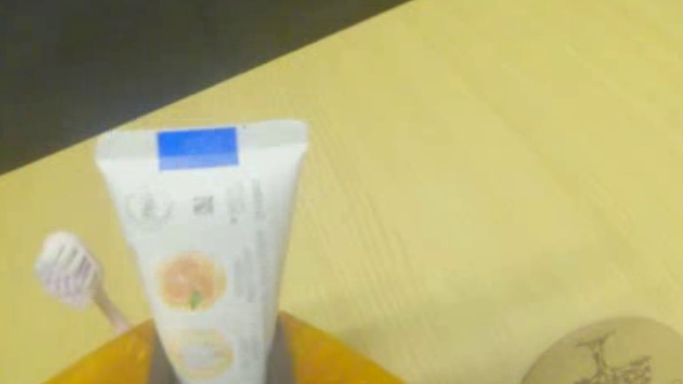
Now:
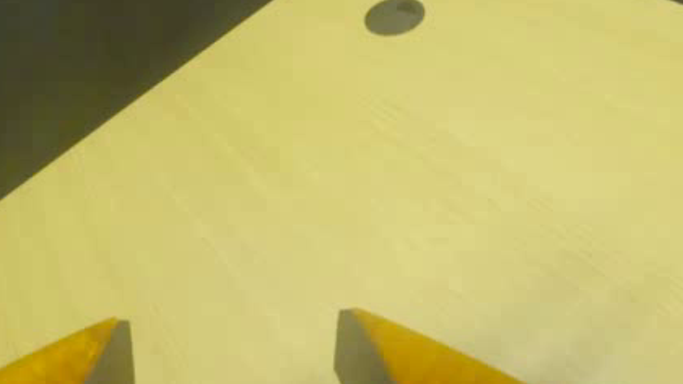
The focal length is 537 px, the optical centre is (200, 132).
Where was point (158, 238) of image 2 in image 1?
[569, 94]
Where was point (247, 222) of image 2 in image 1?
[661, 93]
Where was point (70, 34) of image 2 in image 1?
out of view
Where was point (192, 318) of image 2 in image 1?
[631, 173]
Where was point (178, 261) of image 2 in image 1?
[598, 117]
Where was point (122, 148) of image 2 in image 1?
[492, 9]
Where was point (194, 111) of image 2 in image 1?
out of view
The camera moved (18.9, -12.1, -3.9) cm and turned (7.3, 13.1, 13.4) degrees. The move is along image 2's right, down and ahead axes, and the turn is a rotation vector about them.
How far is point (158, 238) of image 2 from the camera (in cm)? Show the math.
Match in image 1: (569, 94)
Lens distortion: too large to triangulate
Estimated depth ≈ 37.8 cm
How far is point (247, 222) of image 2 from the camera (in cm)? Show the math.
Match in image 1: (661, 93)
Lens distortion: too large to triangulate
Estimated depth ≈ 35.4 cm
